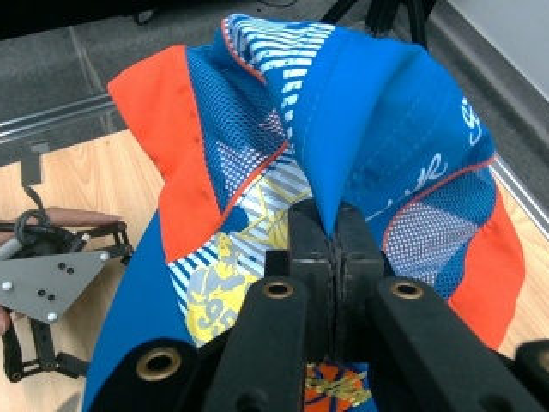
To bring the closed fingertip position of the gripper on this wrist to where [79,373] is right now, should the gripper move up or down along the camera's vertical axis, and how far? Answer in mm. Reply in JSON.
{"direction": "down", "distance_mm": 137}

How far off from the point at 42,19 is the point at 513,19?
5.267ft

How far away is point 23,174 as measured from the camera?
0.44 metres

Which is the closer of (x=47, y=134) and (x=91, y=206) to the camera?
(x=91, y=206)

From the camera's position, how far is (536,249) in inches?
16.89

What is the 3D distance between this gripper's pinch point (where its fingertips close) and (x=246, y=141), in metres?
0.05

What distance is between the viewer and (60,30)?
141.3 centimetres

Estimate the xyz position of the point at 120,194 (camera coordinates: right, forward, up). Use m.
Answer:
(-0.176, 0.437, 0.013)

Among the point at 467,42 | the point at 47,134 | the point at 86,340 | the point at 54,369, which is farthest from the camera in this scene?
the point at 467,42

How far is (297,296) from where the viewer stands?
0.07 m

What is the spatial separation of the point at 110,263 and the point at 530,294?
1.508 ft

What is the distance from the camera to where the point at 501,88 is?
138.0 centimetres

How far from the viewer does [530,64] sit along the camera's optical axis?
127.6cm

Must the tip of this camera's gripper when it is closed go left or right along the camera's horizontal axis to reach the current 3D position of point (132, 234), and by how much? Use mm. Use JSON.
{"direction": "left", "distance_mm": 168}

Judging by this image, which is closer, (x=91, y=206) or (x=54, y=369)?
(x=54, y=369)

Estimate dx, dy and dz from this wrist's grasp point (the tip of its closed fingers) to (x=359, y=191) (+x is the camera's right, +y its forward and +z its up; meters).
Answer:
(0.017, 0.019, 0.012)

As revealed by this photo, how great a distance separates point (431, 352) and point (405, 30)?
176.2 cm

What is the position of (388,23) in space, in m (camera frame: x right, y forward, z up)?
(0.444, 1.423, 0.710)

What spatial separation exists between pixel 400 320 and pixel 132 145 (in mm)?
462

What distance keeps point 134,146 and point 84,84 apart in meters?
1.02

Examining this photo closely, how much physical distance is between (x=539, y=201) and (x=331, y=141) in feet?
4.50

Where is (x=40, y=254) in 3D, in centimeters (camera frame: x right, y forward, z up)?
(-17.7, 28.8, -3.7)

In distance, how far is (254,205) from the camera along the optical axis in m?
0.13

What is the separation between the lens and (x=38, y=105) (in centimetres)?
125.7

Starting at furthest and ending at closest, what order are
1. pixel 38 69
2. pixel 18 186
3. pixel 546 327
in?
pixel 38 69
pixel 18 186
pixel 546 327

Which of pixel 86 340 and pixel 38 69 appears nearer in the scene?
pixel 86 340

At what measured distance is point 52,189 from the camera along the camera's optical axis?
0.44 m
